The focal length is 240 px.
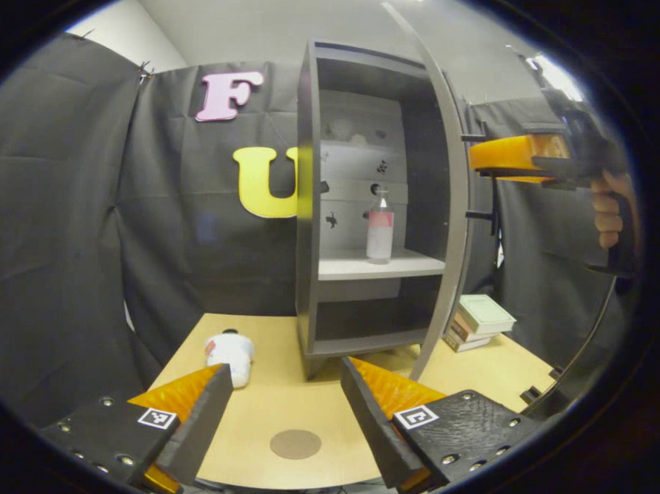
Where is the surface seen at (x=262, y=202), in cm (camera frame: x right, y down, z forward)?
(-25.4, -19.6, 86.3)

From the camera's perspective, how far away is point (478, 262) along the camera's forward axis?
1096 mm

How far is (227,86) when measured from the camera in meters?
0.76

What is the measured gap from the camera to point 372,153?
750mm

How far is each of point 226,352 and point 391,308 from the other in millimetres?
530

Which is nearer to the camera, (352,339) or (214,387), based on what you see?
(214,387)

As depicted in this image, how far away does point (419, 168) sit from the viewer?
0.70 m

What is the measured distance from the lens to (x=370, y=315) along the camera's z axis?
0.70 meters

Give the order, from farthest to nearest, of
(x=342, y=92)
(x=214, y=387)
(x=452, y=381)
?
(x=342, y=92), (x=452, y=381), (x=214, y=387)

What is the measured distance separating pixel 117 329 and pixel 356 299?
0.99 metres

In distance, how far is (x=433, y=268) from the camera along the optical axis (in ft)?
1.80

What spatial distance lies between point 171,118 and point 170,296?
918 millimetres

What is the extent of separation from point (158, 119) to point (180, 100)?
5.51 inches

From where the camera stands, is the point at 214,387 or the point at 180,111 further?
the point at 180,111

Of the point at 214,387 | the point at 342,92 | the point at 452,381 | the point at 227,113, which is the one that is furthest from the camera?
the point at 227,113

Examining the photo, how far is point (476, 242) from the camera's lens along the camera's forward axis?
1.06 meters

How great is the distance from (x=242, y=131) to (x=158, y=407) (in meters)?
1.02

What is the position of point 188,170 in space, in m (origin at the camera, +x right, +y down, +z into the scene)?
(-0.551, -0.357, 0.778)

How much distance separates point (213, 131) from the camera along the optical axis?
2.571ft

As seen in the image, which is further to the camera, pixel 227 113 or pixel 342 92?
pixel 227 113

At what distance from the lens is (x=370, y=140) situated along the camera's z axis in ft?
2.43

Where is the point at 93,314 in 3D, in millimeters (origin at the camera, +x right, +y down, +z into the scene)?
(-860, 300, 511)

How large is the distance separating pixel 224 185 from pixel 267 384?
0.80 metres
